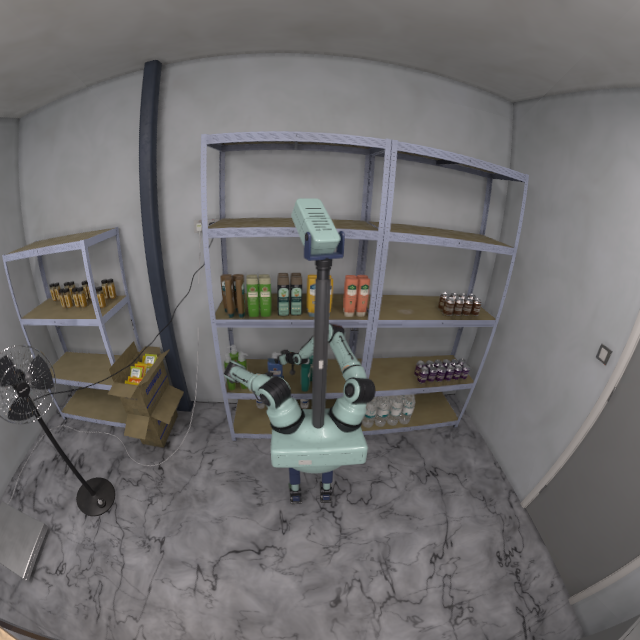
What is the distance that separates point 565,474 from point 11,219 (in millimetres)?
4248

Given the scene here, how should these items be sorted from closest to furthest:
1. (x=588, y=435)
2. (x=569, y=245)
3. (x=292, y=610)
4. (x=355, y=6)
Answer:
(x=355, y=6), (x=292, y=610), (x=588, y=435), (x=569, y=245)

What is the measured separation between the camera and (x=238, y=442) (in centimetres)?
199.0

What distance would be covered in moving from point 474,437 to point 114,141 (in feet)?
11.390

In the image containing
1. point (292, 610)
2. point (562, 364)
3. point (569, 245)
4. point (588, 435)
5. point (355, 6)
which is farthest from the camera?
point (562, 364)

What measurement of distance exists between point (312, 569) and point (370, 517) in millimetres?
488

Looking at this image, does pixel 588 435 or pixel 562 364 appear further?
pixel 562 364

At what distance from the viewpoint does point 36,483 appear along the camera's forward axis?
3.942 ft

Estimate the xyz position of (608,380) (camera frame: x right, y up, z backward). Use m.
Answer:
(1.460, -0.306, -0.951)

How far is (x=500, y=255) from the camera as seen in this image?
1.910m

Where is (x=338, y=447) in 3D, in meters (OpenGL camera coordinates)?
(0.071, -0.491, -1.059)

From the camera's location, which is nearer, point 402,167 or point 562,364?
point 562,364

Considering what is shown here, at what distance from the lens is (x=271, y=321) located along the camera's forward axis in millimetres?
1587

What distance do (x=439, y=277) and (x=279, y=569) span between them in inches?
84.64

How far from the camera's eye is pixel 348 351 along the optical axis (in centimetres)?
126.0

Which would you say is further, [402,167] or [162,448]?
[162,448]

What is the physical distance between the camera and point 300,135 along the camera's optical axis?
116.9cm

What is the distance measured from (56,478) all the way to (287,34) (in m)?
3.218

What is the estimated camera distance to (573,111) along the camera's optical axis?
931mm

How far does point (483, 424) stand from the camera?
2069mm

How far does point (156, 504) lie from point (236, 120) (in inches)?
95.61

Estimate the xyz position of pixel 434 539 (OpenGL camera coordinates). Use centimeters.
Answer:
(68.4, -131.1, -131.9)

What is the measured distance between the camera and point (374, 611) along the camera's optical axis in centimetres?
94.5
